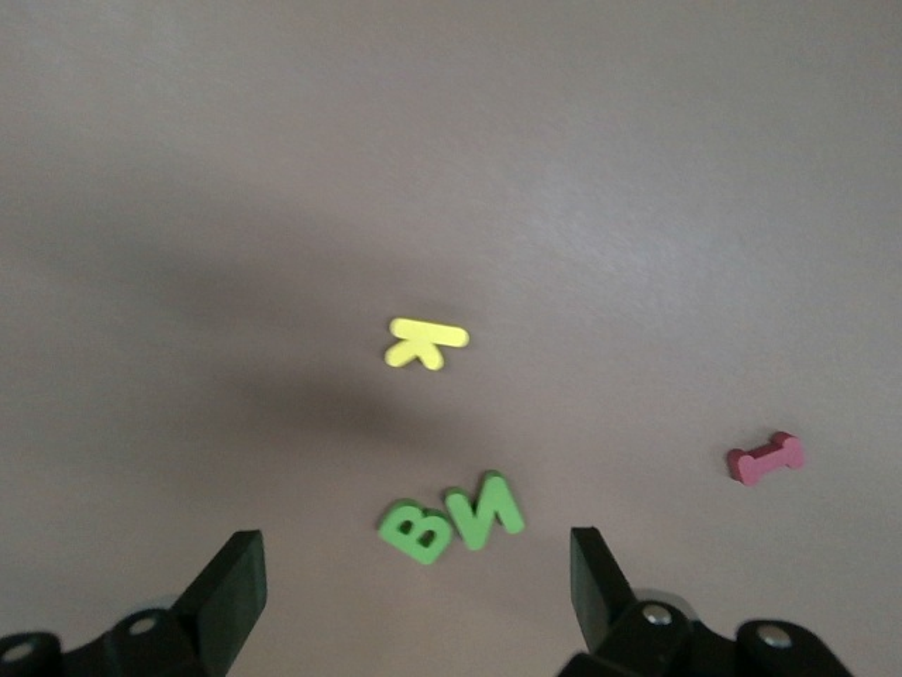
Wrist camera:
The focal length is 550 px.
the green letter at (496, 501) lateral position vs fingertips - right 3cm
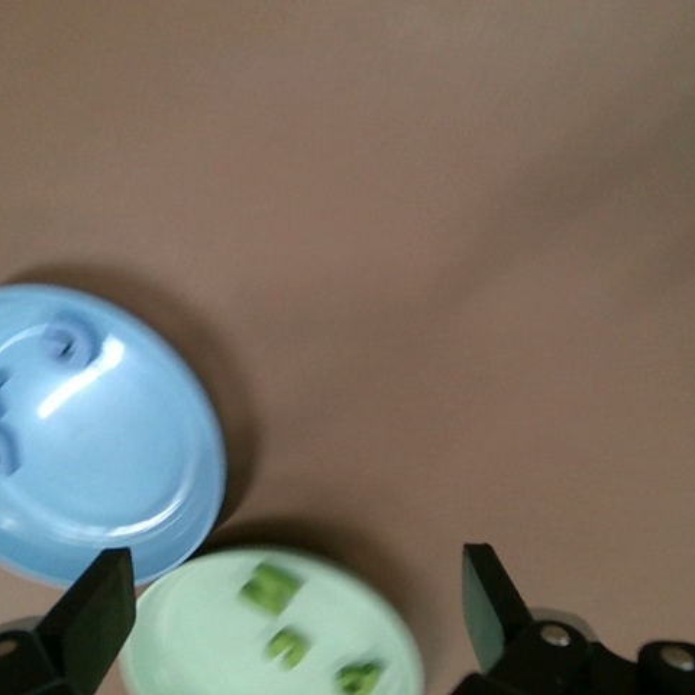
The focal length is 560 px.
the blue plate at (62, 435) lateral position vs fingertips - left 16cm
